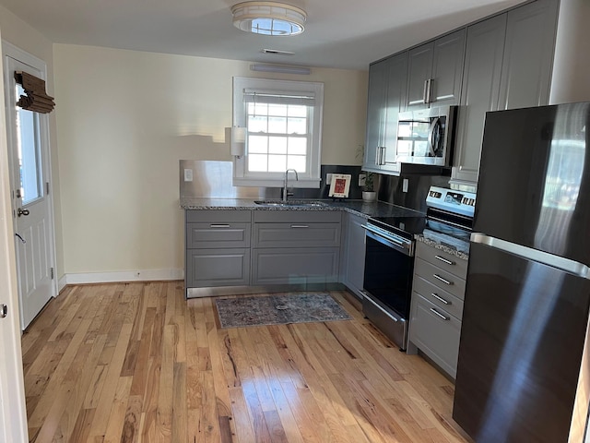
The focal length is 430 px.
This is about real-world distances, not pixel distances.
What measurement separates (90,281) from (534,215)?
13.4 ft

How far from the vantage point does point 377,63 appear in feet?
13.8

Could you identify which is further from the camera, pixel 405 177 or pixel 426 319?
pixel 405 177

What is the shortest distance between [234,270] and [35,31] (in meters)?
2.59

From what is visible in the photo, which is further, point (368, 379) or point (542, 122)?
point (368, 379)

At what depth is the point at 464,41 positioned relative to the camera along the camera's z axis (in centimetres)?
296

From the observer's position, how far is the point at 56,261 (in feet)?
13.3

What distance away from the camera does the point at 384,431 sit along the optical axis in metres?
2.26

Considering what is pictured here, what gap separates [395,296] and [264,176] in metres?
2.04

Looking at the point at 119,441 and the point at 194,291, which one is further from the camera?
the point at 194,291

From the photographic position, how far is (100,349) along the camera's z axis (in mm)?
3039

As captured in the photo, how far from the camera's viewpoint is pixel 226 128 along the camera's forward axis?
4488 millimetres

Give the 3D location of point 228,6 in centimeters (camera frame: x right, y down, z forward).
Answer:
(-42, -136, 274)

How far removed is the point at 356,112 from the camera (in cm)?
483

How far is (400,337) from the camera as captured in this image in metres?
3.17

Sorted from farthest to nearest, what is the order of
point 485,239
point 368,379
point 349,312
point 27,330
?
point 349,312
point 27,330
point 368,379
point 485,239

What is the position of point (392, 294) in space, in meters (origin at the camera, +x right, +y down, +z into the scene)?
(0.75, 0.56, 3.31)

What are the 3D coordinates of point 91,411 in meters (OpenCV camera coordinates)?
(-1.10, 1.02, 2.33)

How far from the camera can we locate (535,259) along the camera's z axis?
1737 mm

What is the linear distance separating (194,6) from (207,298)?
2.54 m

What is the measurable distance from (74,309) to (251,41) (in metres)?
2.74

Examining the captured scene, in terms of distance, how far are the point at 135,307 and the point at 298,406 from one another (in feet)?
6.59

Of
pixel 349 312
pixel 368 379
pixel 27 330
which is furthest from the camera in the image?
pixel 349 312
